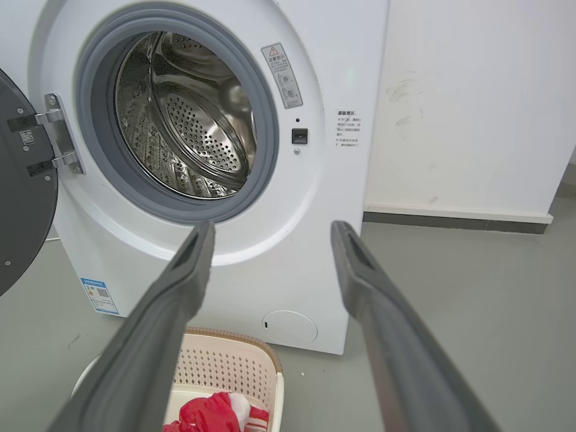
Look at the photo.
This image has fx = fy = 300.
closer to viewer the spot at pixel (230, 98) vs the spot at pixel (570, 264) ... spot at pixel (230, 98)
the spot at pixel (343, 201) distance from the spot at pixel (380, 54) (mm) ... 196
the spot at pixel (431, 106) distance from viewpoint (mm) ... 919
more remote of the spot at pixel (343, 201) and the spot at pixel (261, 239) ... spot at pixel (261, 239)
the spot at pixel (194, 185) to the spot at pixel (230, 98) dist (mm) ... 258
the spot at pixel (261, 239) distance from the spot at pixel (570, 264) (mm) ... 996
camera range to the spot at pixel (380, 54) (mm) ... 347
camera-to-spot at pixel (194, 185) distance (mm) ... 773
